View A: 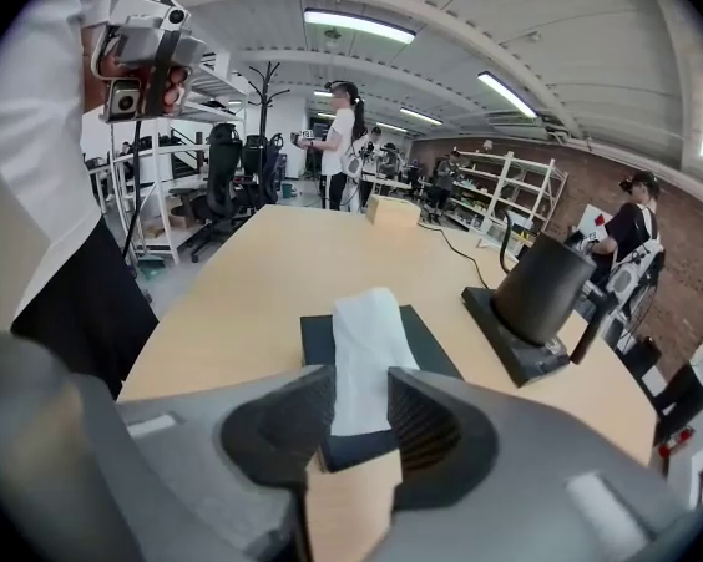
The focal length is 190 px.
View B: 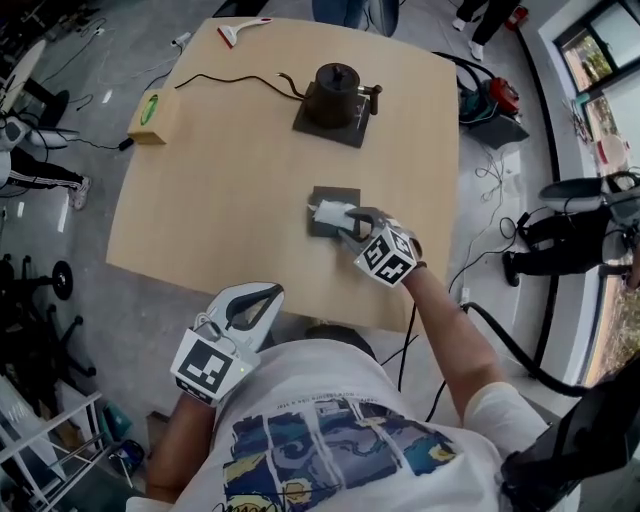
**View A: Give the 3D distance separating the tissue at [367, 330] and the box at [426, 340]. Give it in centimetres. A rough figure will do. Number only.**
6

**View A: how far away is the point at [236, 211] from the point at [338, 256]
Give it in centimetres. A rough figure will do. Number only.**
174

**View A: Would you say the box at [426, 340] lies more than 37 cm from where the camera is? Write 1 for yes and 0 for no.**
0

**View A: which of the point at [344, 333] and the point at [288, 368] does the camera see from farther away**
point at [288, 368]

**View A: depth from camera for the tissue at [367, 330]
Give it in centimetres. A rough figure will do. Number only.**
13

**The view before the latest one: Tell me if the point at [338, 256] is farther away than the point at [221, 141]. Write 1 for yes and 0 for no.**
0

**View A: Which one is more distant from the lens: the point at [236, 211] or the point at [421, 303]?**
point at [236, 211]

